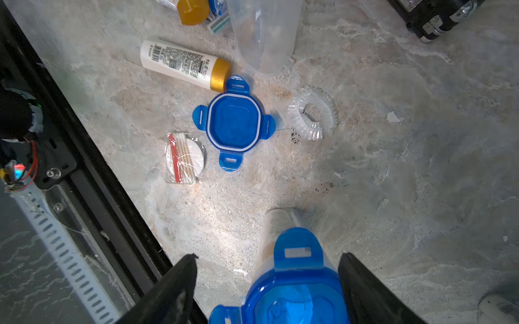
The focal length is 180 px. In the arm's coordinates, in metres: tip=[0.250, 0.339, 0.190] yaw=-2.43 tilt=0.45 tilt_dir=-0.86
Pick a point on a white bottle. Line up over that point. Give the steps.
White bottle: at (193, 66)
Where the gripper would land: (264, 193)
Error right in the image ≈ -0.102 m
Error up in the image ≈ 0.168 m
Image right, in the arm's axes = (cos(yaw), sin(yaw)) = (cos(-2.43), sin(-2.43)) = (-0.757, -0.653)
Image up, in the arm's axes = (-sin(yaw), cos(yaw)) = (0.653, -0.757)
Move = error right * image right + error up * image up = -0.102 * (-0.757, -0.653) + 0.168 * (0.653, -0.757) = (0.187, -0.061) m
Goal = tip + move = (0.250, 0.339) + (0.187, -0.061) = (0.437, 0.278) m
Length of the move = sqrt(0.187^2 + (-0.061)^2) = 0.197 m
Lined up before the move (within 0.02 m)? 0.197 >= 0.02, so no
